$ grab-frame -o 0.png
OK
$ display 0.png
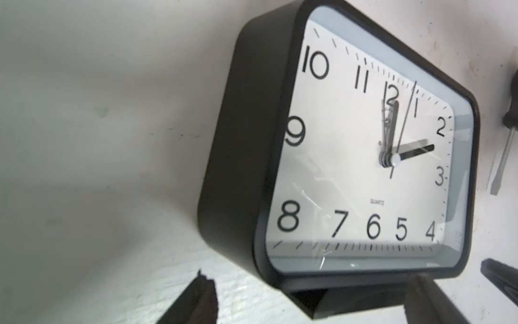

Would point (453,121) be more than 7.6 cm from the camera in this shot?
yes
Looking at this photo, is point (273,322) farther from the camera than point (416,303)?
yes
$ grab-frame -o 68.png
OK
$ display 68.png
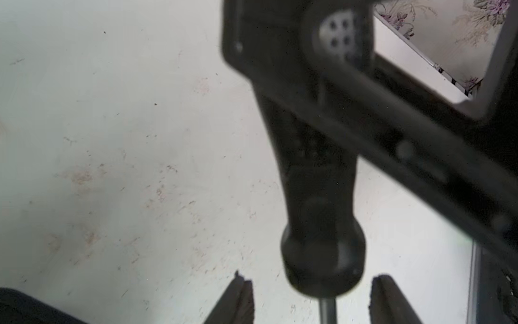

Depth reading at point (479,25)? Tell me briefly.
In camera coordinates, point (479,25) has a depth of 46.2 cm.
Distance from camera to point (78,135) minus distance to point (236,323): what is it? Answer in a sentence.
The distance from the camera to point (78,135) exceeds that to point (236,323) by 16.0 cm.
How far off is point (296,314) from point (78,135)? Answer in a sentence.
In the real scene, point (78,135) and point (296,314) are separated by 19.1 cm, point to point.
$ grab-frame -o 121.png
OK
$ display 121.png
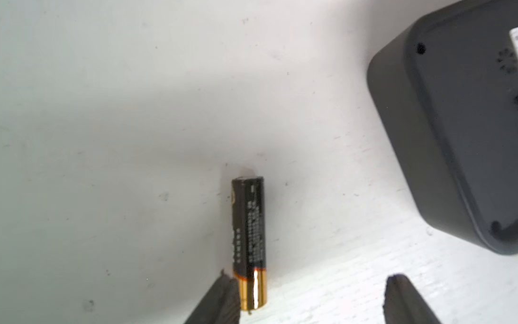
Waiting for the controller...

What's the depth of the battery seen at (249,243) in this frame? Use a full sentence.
The distance from the camera to the battery seen at (249,243) comes out to 14.0 cm.
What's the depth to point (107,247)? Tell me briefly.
Point (107,247) appears at a camera distance of 14.9 cm.
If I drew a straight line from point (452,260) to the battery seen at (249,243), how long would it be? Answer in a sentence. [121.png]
Taking depth into account, point (452,260) and the battery seen at (249,243) are 10.6 cm apart.
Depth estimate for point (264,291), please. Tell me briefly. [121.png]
Point (264,291) is at a depth of 14.4 cm.
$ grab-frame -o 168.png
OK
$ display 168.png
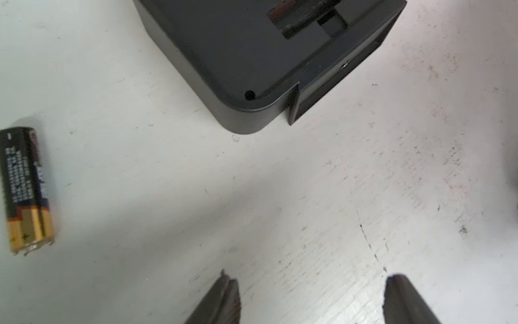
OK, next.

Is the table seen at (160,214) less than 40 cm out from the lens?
yes
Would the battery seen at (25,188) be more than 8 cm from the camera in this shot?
yes
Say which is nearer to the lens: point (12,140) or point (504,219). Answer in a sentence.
Comparing point (12,140) and point (504,219), the smaller distance from the camera belongs to point (12,140).
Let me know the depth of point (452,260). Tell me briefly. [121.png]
The image puts point (452,260) at a depth of 15.9 cm.
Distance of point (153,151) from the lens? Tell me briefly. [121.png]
The range from the camera to point (153,151) is 14.9 cm.
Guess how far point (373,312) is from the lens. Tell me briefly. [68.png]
Point (373,312) lies at roughly 9.8 cm from the camera.
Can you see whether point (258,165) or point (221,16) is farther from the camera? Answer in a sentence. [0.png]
In terms of distance to the camera, between point (258,165) and point (221,16) the larger belongs to point (221,16).
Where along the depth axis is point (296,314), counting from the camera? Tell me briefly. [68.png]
The camera sees point (296,314) at a depth of 24.4 cm.
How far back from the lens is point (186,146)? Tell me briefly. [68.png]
Point (186,146) appears at a camera distance of 26.6 cm.
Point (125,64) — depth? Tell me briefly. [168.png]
The range from the camera to point (125,64) is 18.1 cm.
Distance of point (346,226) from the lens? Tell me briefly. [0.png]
The camera is separated from point (346,226) by 13.6 cm.
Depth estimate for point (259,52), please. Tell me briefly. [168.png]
The distance from the camera to point (259,52) is 15.1 cm.
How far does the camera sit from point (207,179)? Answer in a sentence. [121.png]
Relative to the camera, point (207,179) sits at a depth of 15.1 cm.
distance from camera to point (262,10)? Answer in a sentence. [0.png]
The estimated depth of point (262,10) from the camera is 13.8 cm.
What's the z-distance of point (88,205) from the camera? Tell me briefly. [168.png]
The camera is separated from point (88,205) by 16.9 cm.
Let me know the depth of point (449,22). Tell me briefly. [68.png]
Point (449,22) sits 48.7 cm from the camera.
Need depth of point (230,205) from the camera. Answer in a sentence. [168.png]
From where the picture was taken, point (230,205) is about 17.4 cm away.
